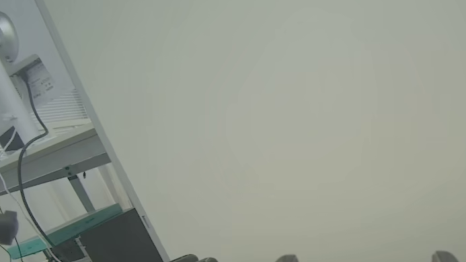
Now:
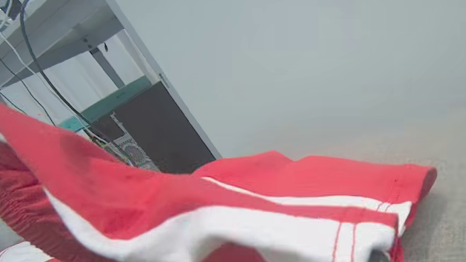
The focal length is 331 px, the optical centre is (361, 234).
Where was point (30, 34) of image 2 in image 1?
[24, 165]
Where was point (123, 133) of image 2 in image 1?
[83, 255]
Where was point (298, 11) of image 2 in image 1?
[276, 180]
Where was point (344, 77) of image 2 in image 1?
[309, 230]
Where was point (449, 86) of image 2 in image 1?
[394, 242]
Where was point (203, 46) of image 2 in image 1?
[189, 196]
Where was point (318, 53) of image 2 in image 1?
[289, 211]
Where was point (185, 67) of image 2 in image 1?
[168, 210]
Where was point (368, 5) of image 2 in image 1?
[331, 182]
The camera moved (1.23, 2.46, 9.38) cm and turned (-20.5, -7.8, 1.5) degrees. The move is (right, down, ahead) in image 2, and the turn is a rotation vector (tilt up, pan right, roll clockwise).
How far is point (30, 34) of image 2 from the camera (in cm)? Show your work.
In image 1: (24, 165)
Lens distortion: too large to triangulate
Depth ≈ 78.1 cm
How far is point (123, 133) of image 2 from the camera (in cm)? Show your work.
In image 1: (83, 255)
Lens distortion: too large to triangulate
Depth ≈ 121.6 cm
